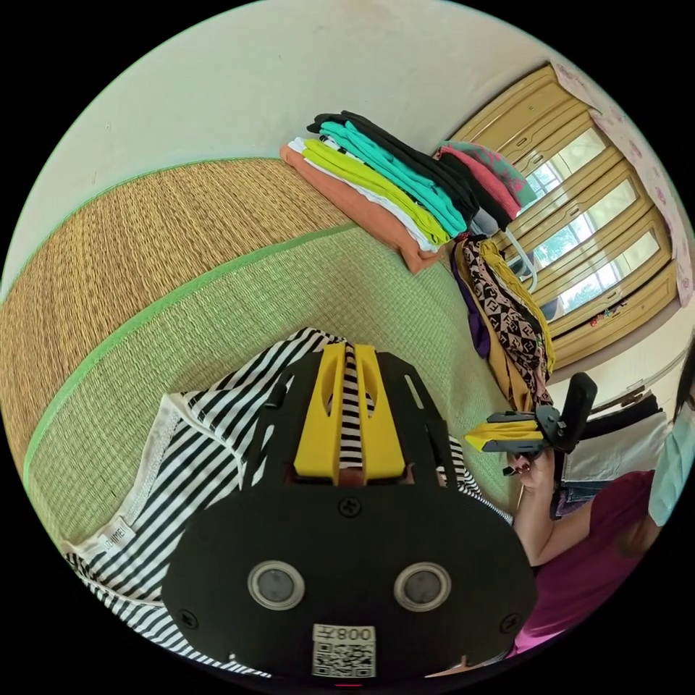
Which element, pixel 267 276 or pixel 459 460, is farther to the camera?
pixel 459 460

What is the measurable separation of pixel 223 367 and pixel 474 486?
40.3 cm

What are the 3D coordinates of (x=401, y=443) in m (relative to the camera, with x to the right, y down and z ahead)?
(0.020, 0.033, 0.070)

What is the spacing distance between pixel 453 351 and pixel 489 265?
385mm

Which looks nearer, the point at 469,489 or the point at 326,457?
the point at 326,457

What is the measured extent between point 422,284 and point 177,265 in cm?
43.0

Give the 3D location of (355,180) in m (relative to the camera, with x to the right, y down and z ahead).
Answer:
(0.012, -0.321, 0.296)

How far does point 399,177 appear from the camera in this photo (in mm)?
269

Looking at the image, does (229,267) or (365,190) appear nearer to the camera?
(229,267)

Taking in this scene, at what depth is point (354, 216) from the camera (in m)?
0.355

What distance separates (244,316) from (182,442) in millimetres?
136

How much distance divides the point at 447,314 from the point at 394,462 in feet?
1.416

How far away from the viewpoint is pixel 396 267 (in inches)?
14.70

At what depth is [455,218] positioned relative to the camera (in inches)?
10.83

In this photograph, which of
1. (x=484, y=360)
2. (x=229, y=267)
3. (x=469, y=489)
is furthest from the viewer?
(x=484, y=360)

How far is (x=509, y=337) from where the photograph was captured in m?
0.413

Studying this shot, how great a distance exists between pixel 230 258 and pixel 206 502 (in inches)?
9.99

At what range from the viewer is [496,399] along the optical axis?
0.419 m

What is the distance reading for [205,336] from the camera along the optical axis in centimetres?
16.5

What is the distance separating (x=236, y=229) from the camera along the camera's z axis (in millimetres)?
220

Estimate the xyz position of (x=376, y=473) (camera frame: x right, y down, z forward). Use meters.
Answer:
(0.009, 0.040, 0.061)

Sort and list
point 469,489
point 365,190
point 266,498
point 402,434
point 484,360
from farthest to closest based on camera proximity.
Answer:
point 484,360, point 365,190, point 469,489, point 402,434, point 266,498

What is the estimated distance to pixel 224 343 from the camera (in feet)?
0.570
